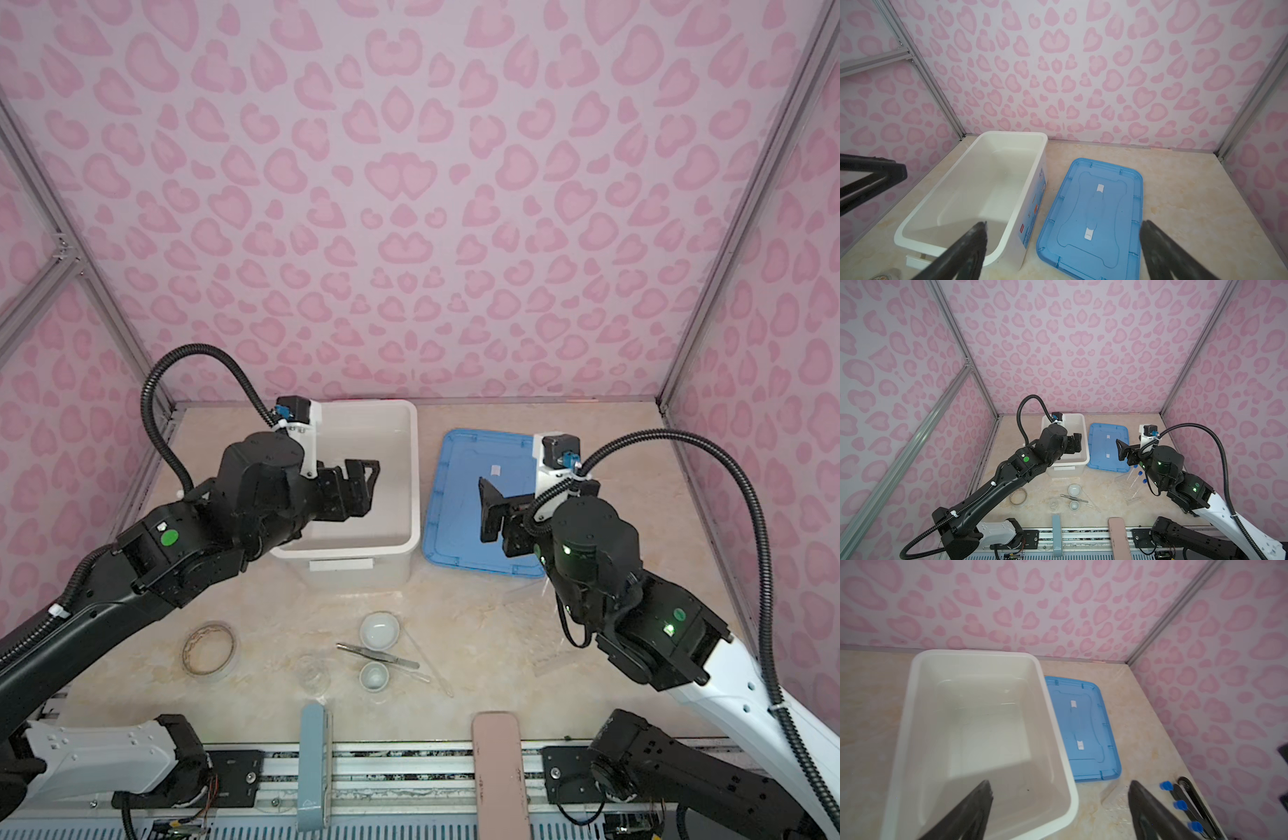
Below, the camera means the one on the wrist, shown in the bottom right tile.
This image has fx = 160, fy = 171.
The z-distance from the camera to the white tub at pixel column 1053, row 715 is 12.2 inches.
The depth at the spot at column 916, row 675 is 10.4 inches.
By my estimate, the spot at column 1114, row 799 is 17.2 inches from the camera.
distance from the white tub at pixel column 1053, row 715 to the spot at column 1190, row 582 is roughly 27.8 inches
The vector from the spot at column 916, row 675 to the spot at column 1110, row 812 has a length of 20.4 inches.
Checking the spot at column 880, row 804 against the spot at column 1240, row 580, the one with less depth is the spot at column 880, row 804.
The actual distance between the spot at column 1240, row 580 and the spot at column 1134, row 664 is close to 16.5 inches.
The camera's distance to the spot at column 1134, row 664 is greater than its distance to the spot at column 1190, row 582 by 10.4 inches.
